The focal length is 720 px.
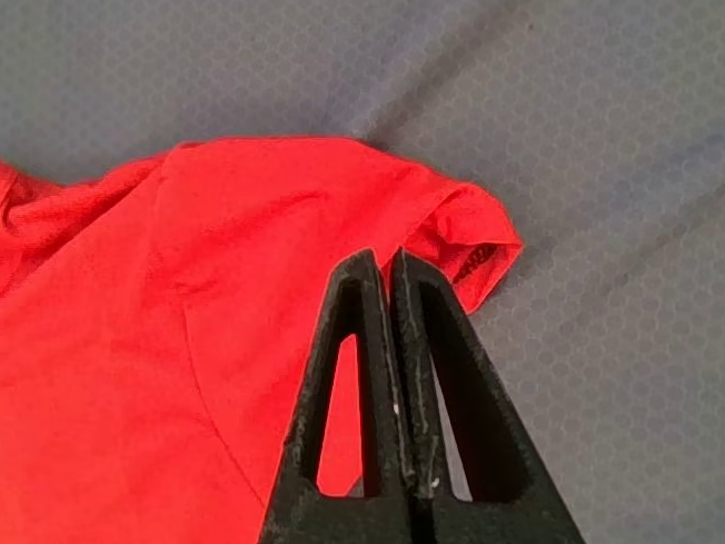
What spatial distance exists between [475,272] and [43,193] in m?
0.213

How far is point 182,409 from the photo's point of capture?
1.064 ft

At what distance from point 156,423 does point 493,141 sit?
198 millimetres

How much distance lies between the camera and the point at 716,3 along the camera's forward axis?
1.009 feet

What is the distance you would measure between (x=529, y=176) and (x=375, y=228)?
0.238ft

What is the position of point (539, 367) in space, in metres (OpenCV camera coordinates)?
(0.075, 0.041, 0.309)

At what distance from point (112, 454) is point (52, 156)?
0.153 meters

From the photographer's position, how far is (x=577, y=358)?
30.6cm

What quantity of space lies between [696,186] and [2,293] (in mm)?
316

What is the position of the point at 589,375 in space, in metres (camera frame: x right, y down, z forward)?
(0.095, 0.043, 0.304)

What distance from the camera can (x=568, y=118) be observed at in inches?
12.37

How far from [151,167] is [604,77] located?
206 mm

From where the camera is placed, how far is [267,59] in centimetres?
34.2

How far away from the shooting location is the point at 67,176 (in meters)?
0.356

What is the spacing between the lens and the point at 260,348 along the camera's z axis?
1.031ft

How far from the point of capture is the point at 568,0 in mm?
317

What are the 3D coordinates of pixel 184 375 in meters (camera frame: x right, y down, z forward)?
(-0.083, 0.047, 0.326)

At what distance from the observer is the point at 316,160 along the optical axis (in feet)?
1.015
